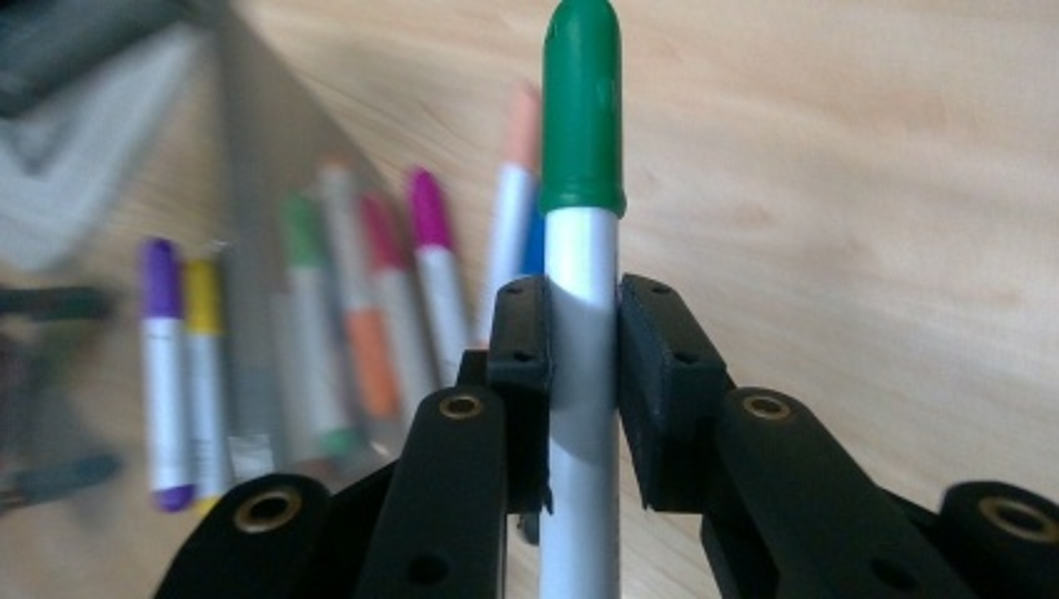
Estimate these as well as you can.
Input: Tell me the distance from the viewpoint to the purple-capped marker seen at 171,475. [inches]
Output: 9.2
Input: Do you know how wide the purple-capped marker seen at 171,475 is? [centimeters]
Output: 1.7
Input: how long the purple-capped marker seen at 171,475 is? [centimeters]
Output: 13.1
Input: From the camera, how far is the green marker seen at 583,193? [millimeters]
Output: 98
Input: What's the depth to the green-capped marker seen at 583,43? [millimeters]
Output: 103
